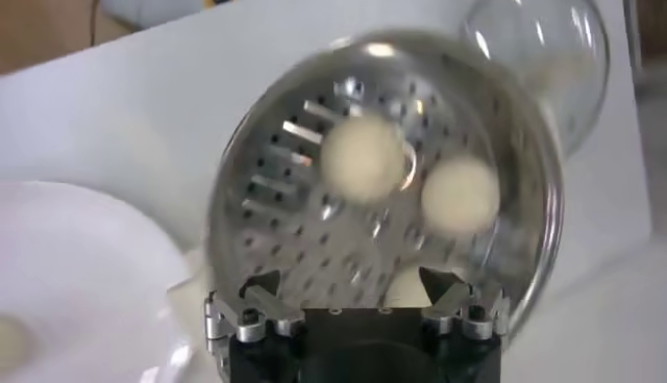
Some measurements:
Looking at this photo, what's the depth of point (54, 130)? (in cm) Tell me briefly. Point (54, 130) appears at a camera distance of 37.4cm.
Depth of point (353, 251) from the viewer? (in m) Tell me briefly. The camera sees point (353, 251) at a depth of 0.331m.
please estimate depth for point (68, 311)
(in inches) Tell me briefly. In this image, the depth of point (68, 311) is roughly 15.9in.
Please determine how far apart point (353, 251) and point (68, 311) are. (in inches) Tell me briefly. The distance separating point (353, 251) and point (68, 311) is roughly 13.9in.
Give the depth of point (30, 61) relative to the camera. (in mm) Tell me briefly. The depth of point (30, 61) is 964mm.
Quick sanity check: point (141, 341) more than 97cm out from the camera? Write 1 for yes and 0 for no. 0
